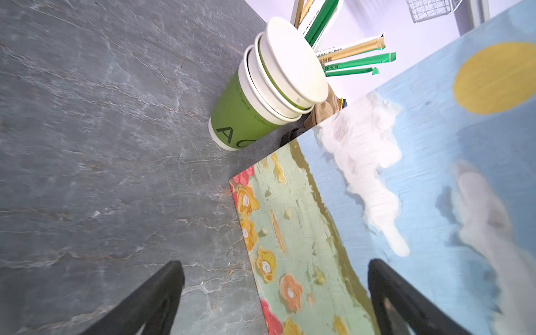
The in-plane displacement between the gripper axis and the bag at <406, 203> amounts to 0.087 m right and 0.014 m up.
The bag at <406, 203> is at a depth of 0.119 m.
